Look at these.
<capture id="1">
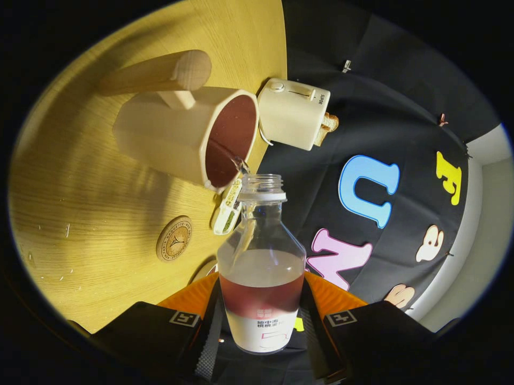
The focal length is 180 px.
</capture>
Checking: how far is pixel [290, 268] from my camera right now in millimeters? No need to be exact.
95
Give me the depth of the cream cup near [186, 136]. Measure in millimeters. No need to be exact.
77
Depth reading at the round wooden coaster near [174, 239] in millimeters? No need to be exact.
238
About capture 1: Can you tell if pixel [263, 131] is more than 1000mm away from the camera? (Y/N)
N
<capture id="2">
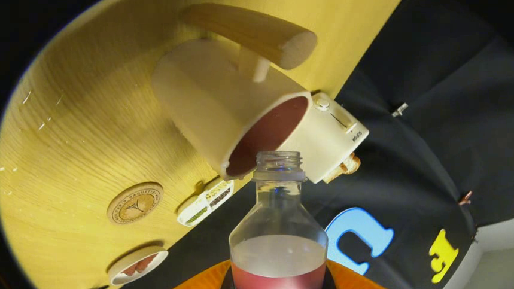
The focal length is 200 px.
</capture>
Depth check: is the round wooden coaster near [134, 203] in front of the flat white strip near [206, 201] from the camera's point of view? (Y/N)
Y
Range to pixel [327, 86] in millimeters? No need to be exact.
490
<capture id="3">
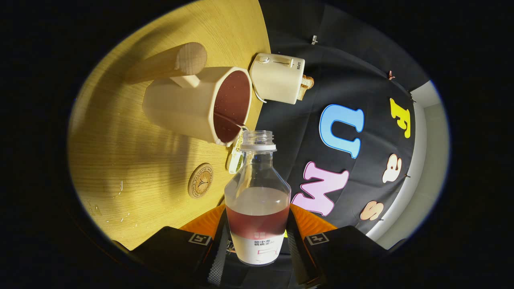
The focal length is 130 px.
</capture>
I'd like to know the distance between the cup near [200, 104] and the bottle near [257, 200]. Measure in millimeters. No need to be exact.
89
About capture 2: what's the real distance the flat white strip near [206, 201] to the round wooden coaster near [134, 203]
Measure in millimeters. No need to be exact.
180
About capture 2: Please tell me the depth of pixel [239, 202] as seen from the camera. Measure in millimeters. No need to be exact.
664
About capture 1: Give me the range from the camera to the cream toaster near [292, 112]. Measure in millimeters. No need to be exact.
338
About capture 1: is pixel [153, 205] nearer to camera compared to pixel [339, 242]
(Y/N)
Y
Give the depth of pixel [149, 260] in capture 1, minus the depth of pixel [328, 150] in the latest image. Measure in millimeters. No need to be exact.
-471
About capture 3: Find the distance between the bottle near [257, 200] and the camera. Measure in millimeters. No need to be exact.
95
